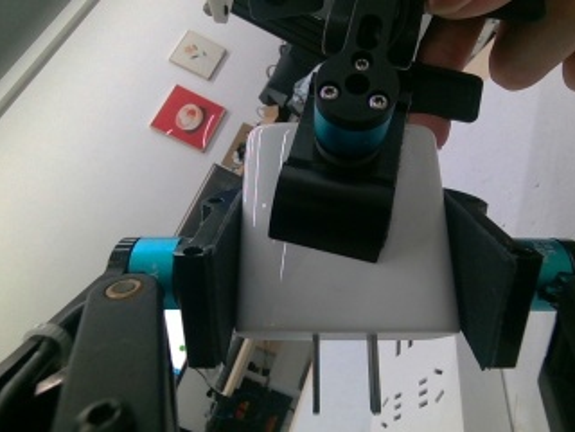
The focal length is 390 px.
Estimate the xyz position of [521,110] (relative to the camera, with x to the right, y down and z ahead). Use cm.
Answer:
(18.4, -8.3, 29.6)

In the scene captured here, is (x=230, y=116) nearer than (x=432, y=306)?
No

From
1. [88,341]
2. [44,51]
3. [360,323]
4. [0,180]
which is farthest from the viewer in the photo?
[44,51]

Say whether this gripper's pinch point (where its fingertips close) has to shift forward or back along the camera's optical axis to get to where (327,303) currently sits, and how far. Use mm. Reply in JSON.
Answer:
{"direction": "back", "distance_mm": 29}

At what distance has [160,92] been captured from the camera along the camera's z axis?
355.9cm

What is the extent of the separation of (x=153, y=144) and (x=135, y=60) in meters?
0.843

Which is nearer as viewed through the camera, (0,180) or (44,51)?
(0,180)

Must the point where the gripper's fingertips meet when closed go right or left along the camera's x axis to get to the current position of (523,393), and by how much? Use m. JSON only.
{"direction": "right", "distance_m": 0.101}

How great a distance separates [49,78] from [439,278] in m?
4.103

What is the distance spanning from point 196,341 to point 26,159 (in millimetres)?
3794

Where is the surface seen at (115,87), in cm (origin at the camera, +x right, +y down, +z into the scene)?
(-150.8, -113.4, 349.9)

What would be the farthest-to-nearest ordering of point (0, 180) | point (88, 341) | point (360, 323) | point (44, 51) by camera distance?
point (44, 51), point (0, 180), point (360, 323), point (88, 341)

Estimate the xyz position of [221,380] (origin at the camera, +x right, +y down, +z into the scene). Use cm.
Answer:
(-24.4, 61.7, 147.4)

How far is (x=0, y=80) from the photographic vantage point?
3.418 metres

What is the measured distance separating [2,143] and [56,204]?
2.211 feet

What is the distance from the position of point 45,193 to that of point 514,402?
142.38 inches

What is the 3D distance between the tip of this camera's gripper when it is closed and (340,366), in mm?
341

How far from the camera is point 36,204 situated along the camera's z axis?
313.7 centimetres

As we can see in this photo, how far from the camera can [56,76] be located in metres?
3.436

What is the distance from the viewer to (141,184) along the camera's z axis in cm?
332.5

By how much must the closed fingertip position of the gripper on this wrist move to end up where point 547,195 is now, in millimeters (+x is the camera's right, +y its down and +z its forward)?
(144, -20, 117)

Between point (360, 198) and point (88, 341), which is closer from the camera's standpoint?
point (88, 341)

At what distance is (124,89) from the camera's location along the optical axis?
350.8 cm

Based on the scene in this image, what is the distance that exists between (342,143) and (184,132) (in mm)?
3615

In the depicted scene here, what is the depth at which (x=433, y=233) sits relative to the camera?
0.091 metres

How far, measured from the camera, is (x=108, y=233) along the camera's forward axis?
10.430 ft

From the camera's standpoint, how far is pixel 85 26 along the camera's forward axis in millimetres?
3599
